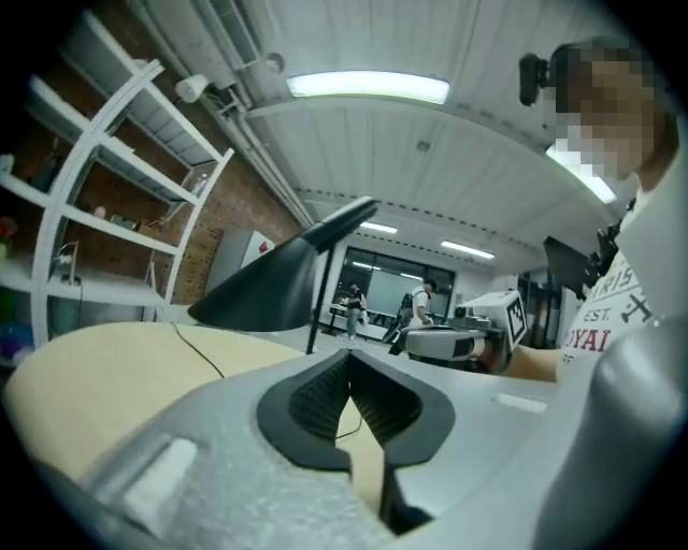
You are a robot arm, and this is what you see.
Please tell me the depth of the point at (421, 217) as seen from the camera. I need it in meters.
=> I'd estimate 2.70 m.
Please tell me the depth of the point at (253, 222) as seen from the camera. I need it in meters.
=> I'd estimate 2.41 m.
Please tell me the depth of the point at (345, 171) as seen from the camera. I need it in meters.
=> I'd estimate 2.28 m.
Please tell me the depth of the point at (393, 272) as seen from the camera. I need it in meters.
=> I'd estimate 4.57 m.
